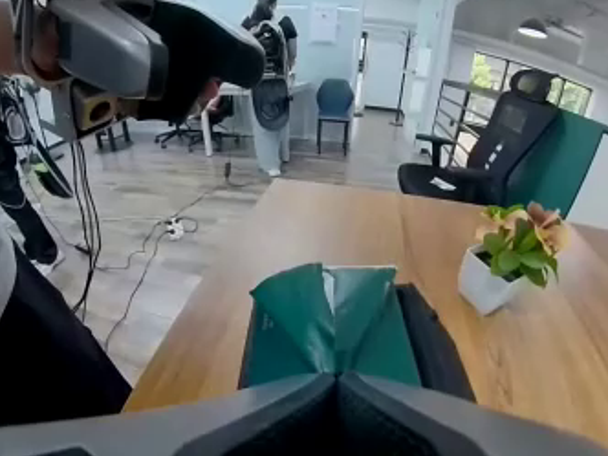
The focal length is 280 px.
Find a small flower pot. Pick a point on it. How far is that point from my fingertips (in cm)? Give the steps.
Where the fingertips would meet: at (326, 368), depth: about 10.7 cm
Small flower pot: at (484, 290), depth: about 30.3 cm
Forward = object depth - fingertip depth = 30.3 - 10.7 = 19.6 cm
Right of the fingertips: about 17.3 cm
Down from the fingertips: about 0.8 cm
Total distance = sqrt(forward^2 + right^2 + down^2) = sqrt(19.6^2 + 17.3^2 + 0.8^2) = 26.2 cm
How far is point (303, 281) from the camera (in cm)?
14.0
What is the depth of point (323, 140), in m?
3.467
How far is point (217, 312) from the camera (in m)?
0.293
